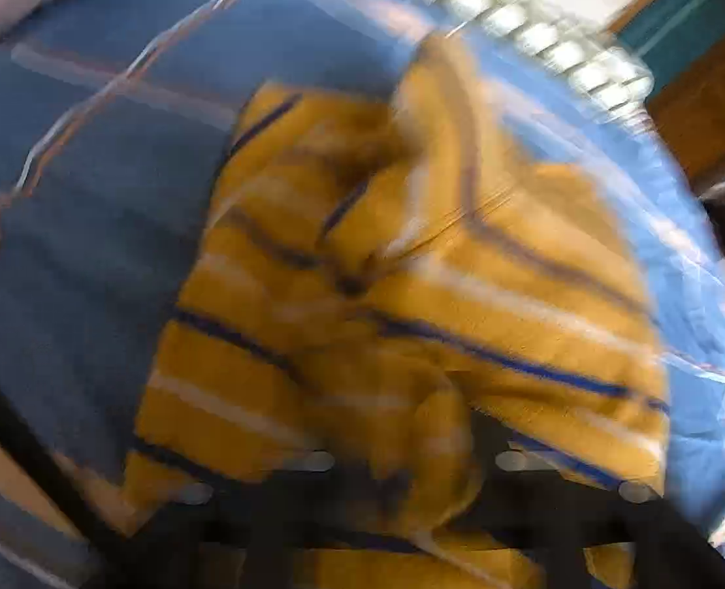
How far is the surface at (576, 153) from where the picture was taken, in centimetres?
35.4
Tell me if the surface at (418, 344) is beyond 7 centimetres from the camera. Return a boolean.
True
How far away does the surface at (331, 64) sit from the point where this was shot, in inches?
9.6
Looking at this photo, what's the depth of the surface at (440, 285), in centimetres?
13.8
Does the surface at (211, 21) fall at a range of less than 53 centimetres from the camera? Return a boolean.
True
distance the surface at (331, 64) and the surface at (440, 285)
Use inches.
7.6
